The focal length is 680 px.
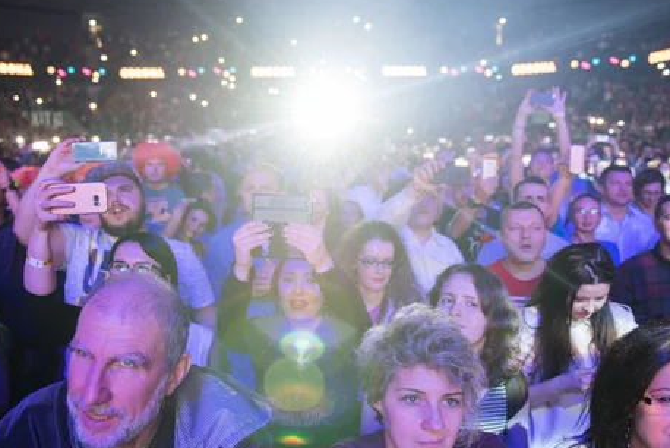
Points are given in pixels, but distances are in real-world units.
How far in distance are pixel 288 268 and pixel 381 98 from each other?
101 feet

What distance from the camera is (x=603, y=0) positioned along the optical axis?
1132 inches

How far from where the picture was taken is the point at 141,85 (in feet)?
93.2

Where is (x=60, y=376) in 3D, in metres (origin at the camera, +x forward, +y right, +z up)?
(3.18, -1.30, -0.72)

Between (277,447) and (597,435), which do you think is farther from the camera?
(277,447)

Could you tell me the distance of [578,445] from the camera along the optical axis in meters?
2.05

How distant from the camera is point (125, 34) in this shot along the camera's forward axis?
29.7m

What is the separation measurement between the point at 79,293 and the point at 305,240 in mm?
1290

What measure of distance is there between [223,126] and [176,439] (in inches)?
1137

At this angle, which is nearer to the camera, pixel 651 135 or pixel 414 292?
pixel 414 292

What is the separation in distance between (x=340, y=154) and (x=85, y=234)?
13.5ft

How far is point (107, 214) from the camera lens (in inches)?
146

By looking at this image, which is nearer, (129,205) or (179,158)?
(129,205)

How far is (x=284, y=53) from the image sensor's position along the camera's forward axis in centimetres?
2834

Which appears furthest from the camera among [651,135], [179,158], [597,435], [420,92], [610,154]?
[420,92]

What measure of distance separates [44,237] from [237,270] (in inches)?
35.0

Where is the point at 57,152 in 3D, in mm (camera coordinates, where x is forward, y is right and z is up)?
(3322, -1374, 352)

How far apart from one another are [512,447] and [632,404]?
0.71m

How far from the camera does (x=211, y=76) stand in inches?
1051

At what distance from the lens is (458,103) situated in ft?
109

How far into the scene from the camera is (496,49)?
2992 cm

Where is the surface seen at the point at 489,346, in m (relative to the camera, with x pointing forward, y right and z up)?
(2.80, 0.63, -0.50)

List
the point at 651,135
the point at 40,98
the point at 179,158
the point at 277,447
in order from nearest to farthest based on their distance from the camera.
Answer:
the point at 277,447, the point at 179,158, the point at 651,135, the point at 40,98
